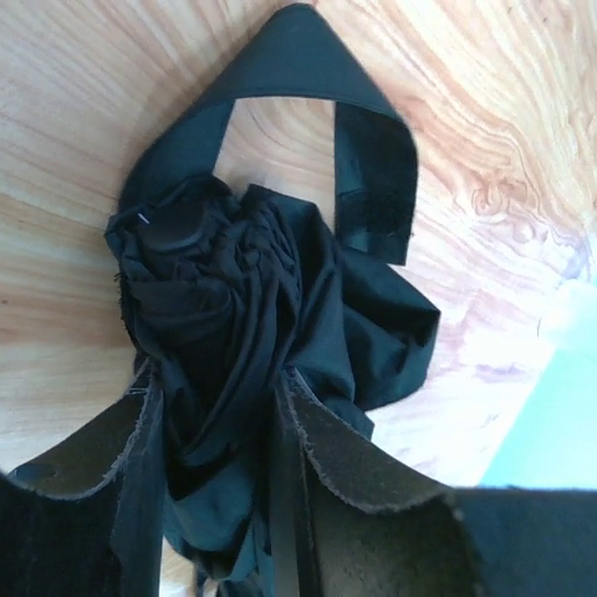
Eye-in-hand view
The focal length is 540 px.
* **L/R of the flat closure strap @ (x=366, y=149) w.r.t. gripper:** right
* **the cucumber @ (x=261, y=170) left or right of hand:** no cucumber in this image
